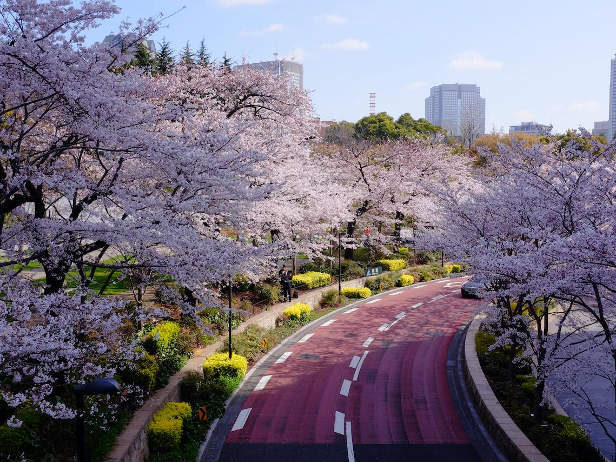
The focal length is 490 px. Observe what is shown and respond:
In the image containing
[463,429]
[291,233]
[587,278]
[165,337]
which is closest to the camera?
[587,278]

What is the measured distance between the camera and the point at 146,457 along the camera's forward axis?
11.0 metres

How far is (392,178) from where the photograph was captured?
3414 centimetres

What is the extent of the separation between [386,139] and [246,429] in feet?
150

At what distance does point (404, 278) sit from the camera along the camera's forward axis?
32.7 meters

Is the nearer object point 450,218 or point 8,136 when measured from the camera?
point 8,136

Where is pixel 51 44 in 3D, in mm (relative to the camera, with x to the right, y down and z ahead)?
(-4637, -3370, 8868)

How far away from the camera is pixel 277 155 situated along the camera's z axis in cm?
2082

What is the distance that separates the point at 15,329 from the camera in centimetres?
693

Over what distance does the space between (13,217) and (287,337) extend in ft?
37.4

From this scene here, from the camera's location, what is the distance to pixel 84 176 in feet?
33.8

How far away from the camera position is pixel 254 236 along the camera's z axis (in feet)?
69.7

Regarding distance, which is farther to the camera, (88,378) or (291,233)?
(291,233)

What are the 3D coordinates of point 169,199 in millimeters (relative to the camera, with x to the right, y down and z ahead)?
(-2971, -677, 10499)

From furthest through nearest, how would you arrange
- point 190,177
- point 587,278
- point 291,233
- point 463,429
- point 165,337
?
point 291,233
point 165,337
point 463,429
point 190,177
point 587,278

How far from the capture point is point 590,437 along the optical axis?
1254cm

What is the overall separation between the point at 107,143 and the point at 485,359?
14.1m

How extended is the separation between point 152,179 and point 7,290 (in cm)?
508

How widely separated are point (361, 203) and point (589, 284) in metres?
25.3

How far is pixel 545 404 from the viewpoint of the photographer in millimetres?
13304

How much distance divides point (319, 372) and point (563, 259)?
1082 centimetres

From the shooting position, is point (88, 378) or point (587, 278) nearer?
point (587, 278)

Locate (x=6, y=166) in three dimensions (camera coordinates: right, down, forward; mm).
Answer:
(-6462, -1387, 10509)
